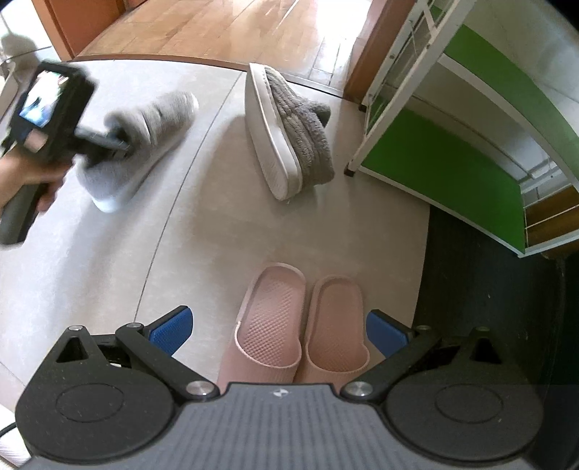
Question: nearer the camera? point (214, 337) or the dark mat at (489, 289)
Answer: point (214, 337)

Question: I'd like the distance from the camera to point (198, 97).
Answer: 46.3 centimeters

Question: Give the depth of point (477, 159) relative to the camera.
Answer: 47.8 centimeters

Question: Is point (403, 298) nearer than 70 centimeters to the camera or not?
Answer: yes

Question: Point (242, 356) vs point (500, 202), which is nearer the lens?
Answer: point (242, 356)

